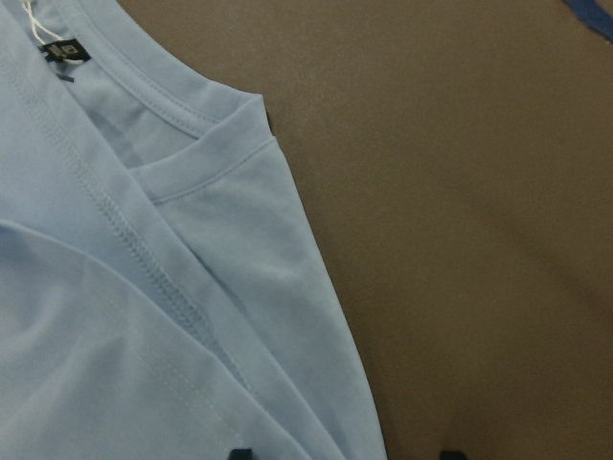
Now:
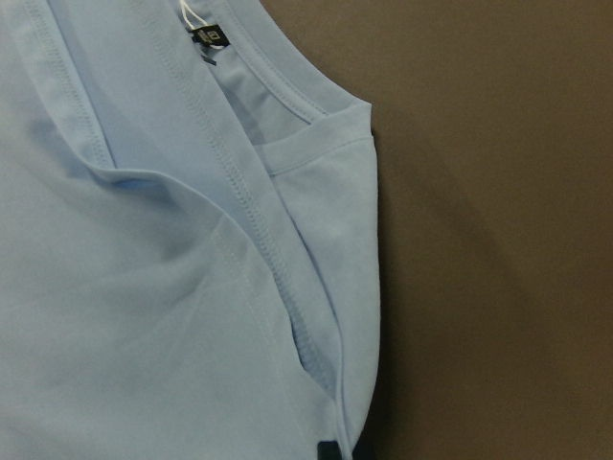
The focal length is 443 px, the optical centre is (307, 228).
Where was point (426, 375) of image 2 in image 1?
out of view
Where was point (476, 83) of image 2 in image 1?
[486, 218]
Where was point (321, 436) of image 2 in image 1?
out of view
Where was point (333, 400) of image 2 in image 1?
out of view
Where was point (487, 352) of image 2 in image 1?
out of view
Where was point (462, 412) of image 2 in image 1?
out of view
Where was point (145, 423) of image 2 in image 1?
out of view
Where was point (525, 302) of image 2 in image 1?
out of view
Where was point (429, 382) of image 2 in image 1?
out of view
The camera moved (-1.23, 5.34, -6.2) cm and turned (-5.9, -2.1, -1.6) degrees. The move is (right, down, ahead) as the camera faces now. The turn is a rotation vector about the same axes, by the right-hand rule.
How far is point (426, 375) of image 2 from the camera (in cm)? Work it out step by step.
Same point in image 1: out of view, so can't triangulate
Estimated depth: about 20.6 cm
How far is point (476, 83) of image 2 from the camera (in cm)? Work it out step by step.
Same point in image 1: (486, 218)
Lens distortion: small
Without the rotation = (486, 218) rotated by (5.9, 2.1, 1.6) degrees = (507, 177)
Disparity in y = 177 - 83 = 94 px
Pixels from centre = 177 - 228 = -51 px
Depth = (focal length * move down - pixels from centre * move ahead) / disparity = (443 * 5.34 - (-51) * (-6.2)) / 94 = (2365.62 - 316.2) / 94 = 2049.42 / 94 = 21.8 cm
